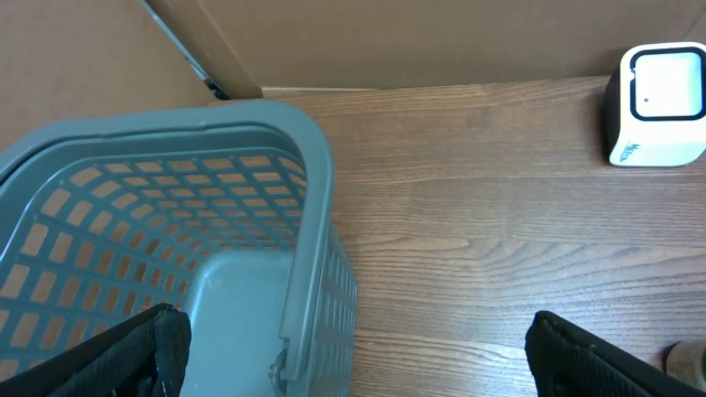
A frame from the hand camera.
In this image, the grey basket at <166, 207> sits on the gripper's left.
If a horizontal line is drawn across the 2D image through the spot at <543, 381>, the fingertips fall above it.
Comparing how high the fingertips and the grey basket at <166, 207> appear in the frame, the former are lower.
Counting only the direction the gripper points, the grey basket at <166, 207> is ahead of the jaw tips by 275 millimeters.
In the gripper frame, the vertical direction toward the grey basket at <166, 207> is down.
